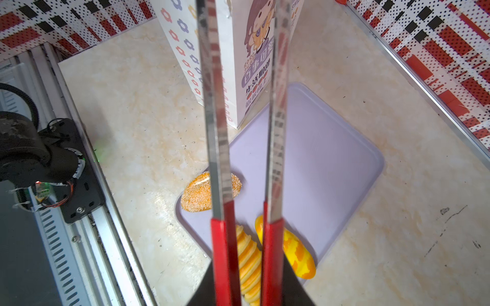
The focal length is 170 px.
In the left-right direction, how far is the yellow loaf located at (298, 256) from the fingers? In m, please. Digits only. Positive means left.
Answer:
-0.087
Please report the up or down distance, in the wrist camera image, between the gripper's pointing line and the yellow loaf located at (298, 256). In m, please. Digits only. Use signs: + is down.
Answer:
0.192
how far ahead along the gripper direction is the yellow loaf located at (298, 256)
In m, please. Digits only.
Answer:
0.119
